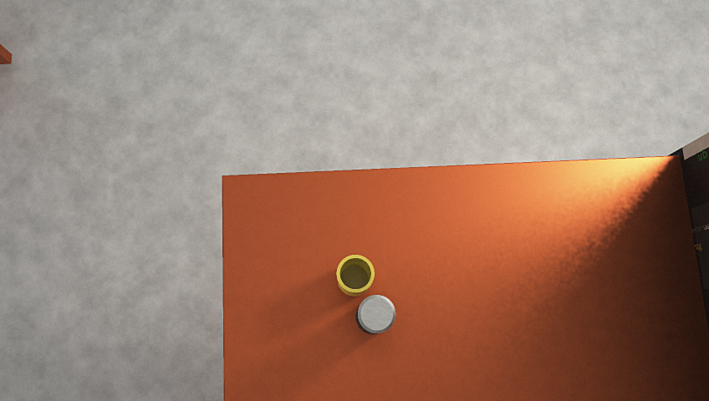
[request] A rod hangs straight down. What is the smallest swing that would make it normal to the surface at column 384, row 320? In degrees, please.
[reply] 0 deg
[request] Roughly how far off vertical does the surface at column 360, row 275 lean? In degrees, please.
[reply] 89 deg
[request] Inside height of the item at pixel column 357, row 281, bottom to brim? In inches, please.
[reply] 3.3 inches
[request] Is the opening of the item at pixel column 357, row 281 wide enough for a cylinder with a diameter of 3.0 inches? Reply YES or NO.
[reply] NO
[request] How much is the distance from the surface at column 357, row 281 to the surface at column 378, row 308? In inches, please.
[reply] 5.6 inches
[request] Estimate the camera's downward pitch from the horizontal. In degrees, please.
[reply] 78 deg
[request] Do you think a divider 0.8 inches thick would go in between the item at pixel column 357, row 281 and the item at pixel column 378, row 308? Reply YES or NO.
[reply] NO
